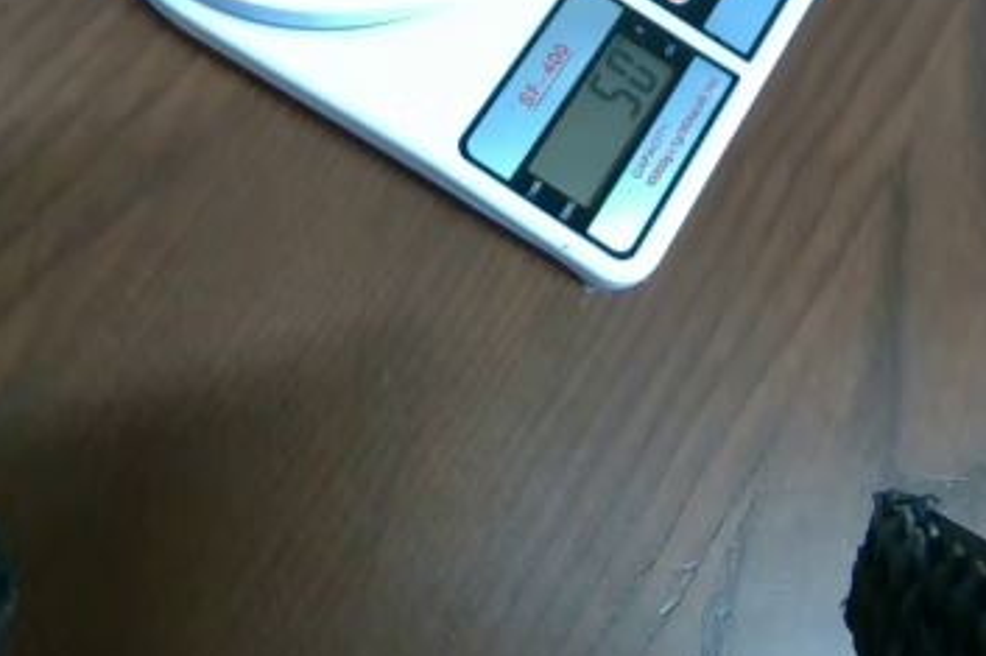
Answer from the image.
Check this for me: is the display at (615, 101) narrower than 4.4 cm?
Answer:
yep
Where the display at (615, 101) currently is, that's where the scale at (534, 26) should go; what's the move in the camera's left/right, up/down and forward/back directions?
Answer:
right 2.2 cm, down 2.2 cm and back 0.3 cm
